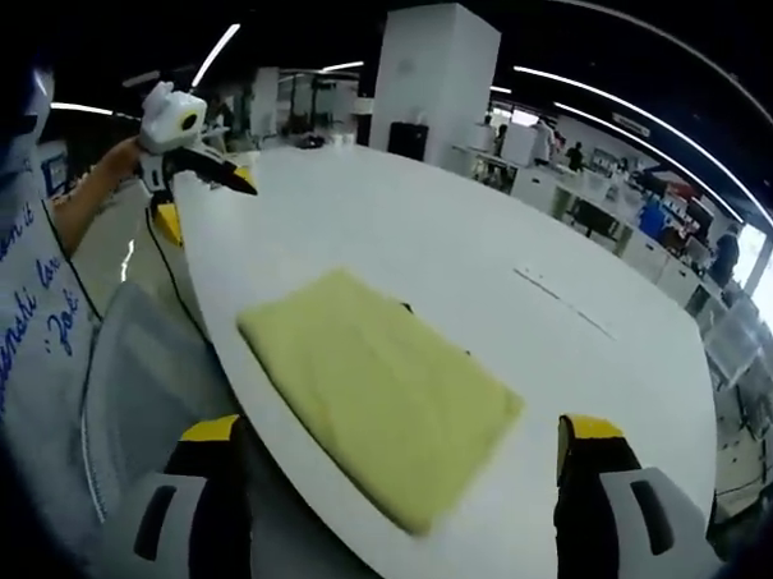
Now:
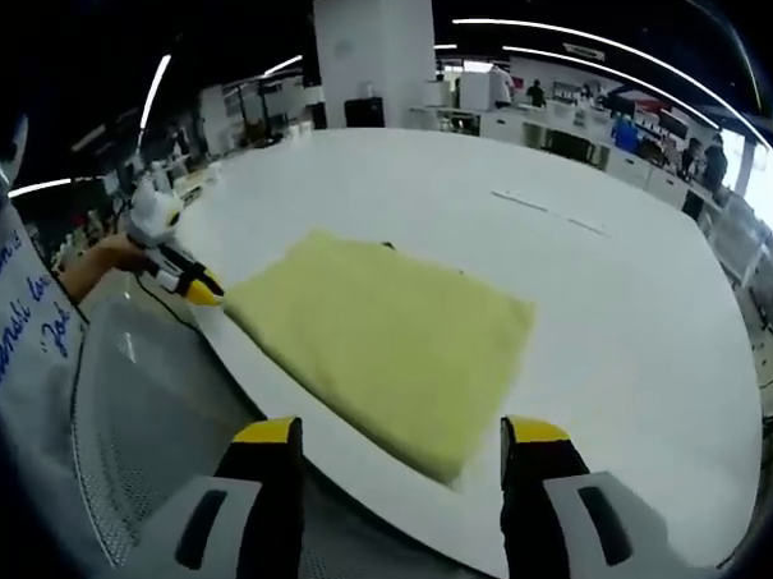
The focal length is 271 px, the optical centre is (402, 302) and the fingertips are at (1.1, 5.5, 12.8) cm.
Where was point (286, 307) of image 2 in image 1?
[299, 345]
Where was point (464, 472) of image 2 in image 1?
[431, 531]
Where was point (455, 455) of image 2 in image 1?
[424, 514]
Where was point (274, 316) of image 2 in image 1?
[284, 348]
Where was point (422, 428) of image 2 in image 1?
[399, 484]
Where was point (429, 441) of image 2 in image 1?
[406, 500]
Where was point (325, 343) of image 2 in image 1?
[329, 391]
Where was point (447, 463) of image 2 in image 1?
[417, 519]
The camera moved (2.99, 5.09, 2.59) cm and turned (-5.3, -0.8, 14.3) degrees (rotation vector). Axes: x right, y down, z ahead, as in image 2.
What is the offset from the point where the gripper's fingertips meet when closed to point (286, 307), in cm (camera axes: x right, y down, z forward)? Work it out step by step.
In image 1: (299, 345)
Lens distortion: too large to triangulate
Depth by eye ≈ 31.3 cm
Right of the camera ≈ -14.3 cm
Down from the camera ≈ 0.6 cm
Offset = (right, down, depth) - fingertips = (-14.3, 0.6, 31.3) - (1.1, 5.5, 12.8) = (-15.4, -4.9, 18.5) cm
Between the fingers? no
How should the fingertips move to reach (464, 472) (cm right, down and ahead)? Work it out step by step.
In image 1: (431, 531)
Lens distortion: too large to triangulate
Depth by eye ≈ 17.9 cm
Right of the camera ≈ 4.8 cm
Down from the camera ≈ 13.4 cm
Offset = (right, down, depth) - fingertips = (4.8, 13.4, 17.9) - (1.1, 5.5, 12.8) = (3.7, 7.9, 5.1) cm
Between the fingers? no
